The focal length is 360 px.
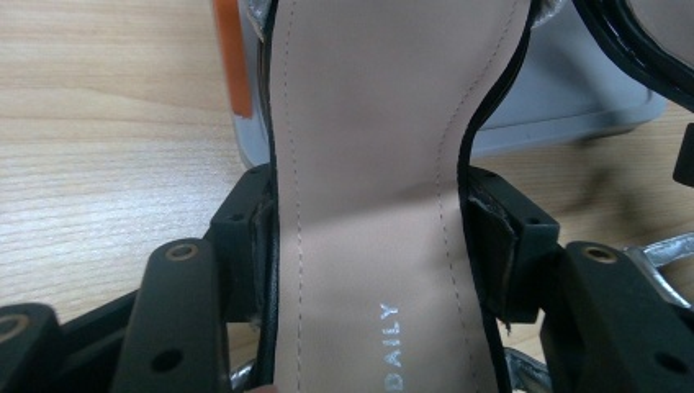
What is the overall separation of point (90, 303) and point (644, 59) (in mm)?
218

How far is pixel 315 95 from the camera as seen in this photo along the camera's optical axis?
88 millimetres

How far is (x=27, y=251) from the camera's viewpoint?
0.395ft

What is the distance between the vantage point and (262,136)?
140 mm

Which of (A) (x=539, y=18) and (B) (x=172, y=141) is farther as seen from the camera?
(B) (x=172, y=141)

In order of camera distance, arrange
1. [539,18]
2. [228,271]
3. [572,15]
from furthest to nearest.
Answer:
1. [572,15]
2. [539,18]
3. [228,271]

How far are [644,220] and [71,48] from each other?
0.947ft

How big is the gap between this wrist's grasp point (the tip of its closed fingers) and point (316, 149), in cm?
3.3

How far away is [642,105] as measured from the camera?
20.1cm

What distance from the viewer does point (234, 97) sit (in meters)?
0.132

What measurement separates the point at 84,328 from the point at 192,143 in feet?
0.306

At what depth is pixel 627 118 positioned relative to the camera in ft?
0.644

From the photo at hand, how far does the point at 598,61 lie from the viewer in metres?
0.203

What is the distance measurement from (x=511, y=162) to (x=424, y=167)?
0.377 ft

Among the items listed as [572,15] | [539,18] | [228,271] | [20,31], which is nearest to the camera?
[228,271]

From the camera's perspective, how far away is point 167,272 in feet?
0.212

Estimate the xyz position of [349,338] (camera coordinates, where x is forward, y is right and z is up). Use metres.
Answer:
(0.074, 0.001, -0.029)

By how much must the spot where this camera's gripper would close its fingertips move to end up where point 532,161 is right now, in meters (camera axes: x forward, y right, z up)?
(0.074, 0.088, 0.021)

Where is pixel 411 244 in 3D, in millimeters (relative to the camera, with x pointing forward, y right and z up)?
(82, 15, -11)

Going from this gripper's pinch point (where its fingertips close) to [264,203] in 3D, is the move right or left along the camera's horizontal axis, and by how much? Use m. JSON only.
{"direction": "left", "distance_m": 0.029}

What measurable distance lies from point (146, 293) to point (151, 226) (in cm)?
8.2

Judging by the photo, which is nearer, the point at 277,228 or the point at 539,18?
the point at 277,228

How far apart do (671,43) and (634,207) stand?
0.316ft

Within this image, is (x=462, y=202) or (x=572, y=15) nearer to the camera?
(x=462, y=202)

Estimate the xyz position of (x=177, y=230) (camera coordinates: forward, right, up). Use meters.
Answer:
(0.134, -0.064, -0.013)

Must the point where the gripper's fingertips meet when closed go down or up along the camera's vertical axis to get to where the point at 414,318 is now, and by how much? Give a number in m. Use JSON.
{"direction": "down", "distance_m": 0.024}

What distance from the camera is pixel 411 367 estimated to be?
72 mm
